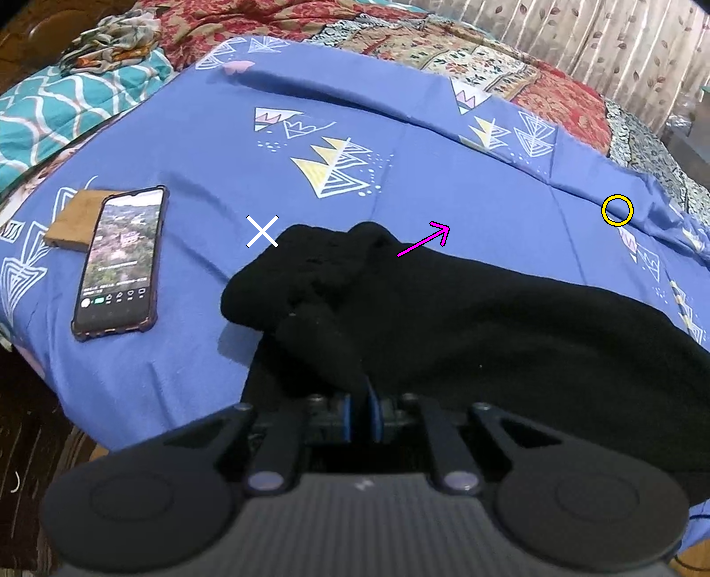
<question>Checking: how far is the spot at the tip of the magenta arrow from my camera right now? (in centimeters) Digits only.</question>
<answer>32.7</answer>
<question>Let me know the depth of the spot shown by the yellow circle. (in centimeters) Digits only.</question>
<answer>44.9</answer>
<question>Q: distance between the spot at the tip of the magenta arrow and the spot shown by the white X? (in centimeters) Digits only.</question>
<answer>18.4</answer>
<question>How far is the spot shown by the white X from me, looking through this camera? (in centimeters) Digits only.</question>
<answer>26.8</answer>
